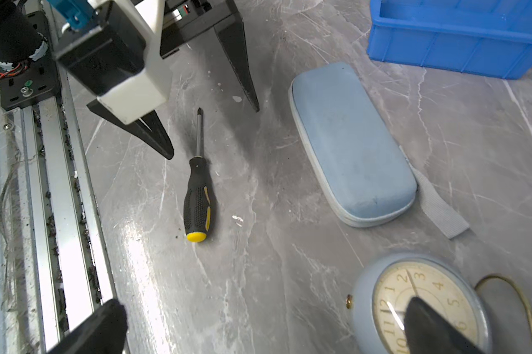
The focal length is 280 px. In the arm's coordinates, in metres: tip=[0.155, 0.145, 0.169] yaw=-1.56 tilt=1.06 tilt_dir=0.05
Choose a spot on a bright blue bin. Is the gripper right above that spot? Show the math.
Bright blue bin: pixel (497, 37)
Where the gripper would land: (265, 335)
Error right in the image: about 0.257 m
Error up in the image: about 0.252 m
Image right, in the arm's axes = (cos(yaw), sin(yaw)) = (cos(-1.56), sin(-1.56)) = (0.011, -1.000)
Image up, in the arm's axes = (-sin(yaw), cos(yaw)) = (1.000, 0.011)
Move = error right * image right + error up * image up = 0.257 * (0.011, -1.000) + 0.252 * (1.000, 0.011) = (0.255, -0.254) m
New position = tip + move = (0.155, 0.145) + (0.255, -0.254) = (0.410, -0.109) m
Length of the move = sqrt(0.255^2 + (-0.254)^2) = 0.360 m
Lined up (within 0.02 m)? 0.360 >= 0.02, so no
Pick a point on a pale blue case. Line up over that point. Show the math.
Pale blue case: pixel (361, 166)
Where the gripper would land: (265, 335)
Error right in the image: about 0.090 m
Error up in the image: about 0.121 m
Image right, in the arm's axes = (cos(yaw), sin(yaw)) = (cos(-1.56), sin(-1.56)) = (0.011, -1.000)
Image up, in the arm's axes = (-sin(yaw), cos(yaw)) = (1.000, 0.011)
Move = error right * image right + error up * image up = 0.090 * (0.011, -1.000) + 0.121 * (1.000, 0.011) = (0.122, -0.089) m
New position = tip + move = (0.155, 0.145) + (0.122, -0.089) = (0.277, 0.056) m
Length of the move = sqrt(0.122^2 + (-0.089)^2) = 0.151 m
Already lined up (within 0.02 m)? 0.151 >= 0.02, so no
